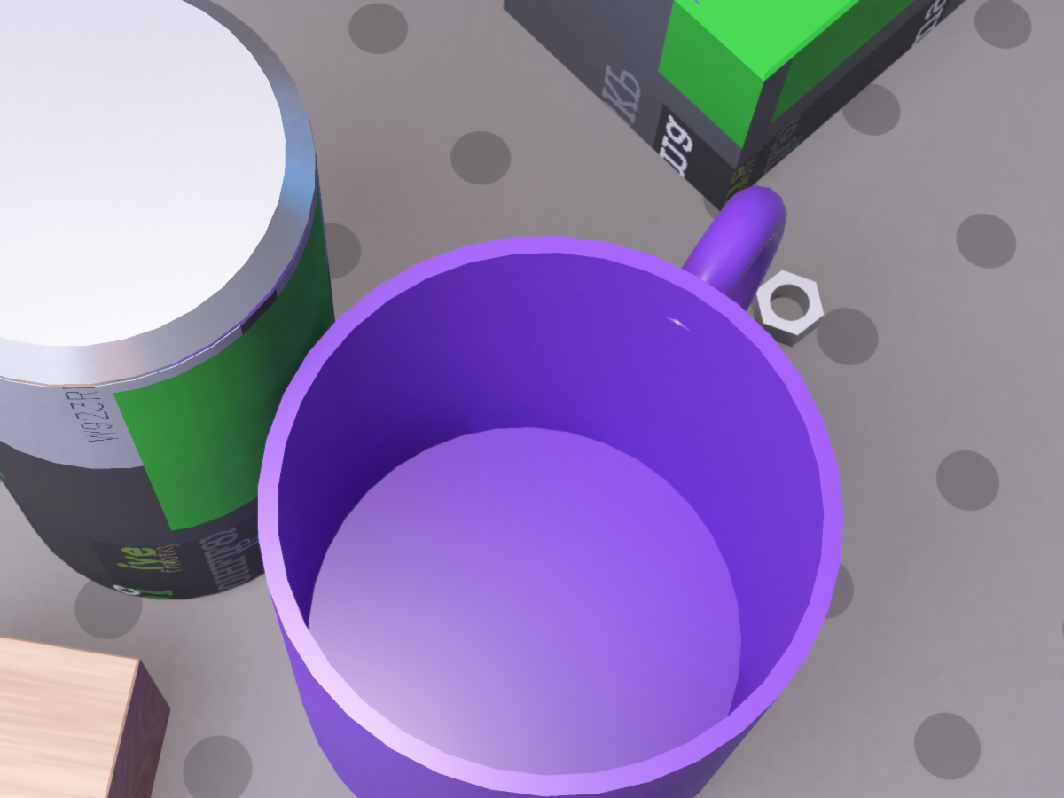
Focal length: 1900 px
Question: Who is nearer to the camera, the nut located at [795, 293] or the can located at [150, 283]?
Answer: can

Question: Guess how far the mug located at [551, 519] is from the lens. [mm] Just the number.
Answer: 375

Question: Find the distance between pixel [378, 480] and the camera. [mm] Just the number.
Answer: 374

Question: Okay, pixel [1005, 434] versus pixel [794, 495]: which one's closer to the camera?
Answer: pixel [794, 495]

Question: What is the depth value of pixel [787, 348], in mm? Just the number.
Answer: 395

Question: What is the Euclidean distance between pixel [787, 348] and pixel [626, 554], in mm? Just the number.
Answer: 58

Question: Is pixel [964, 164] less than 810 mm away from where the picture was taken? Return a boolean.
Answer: True

